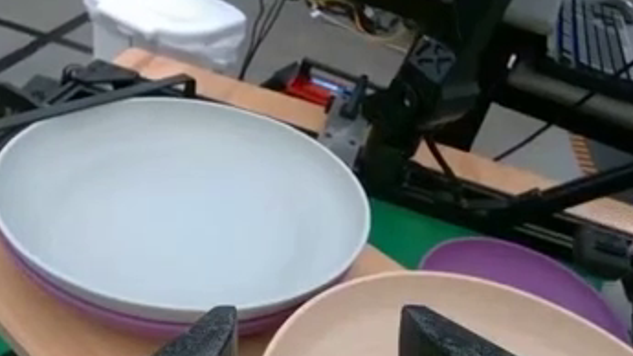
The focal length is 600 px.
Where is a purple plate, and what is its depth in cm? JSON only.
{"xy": [490, 259], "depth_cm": 59.9}
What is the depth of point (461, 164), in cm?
75.8
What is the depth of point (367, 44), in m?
3.12
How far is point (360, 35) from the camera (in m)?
3.21
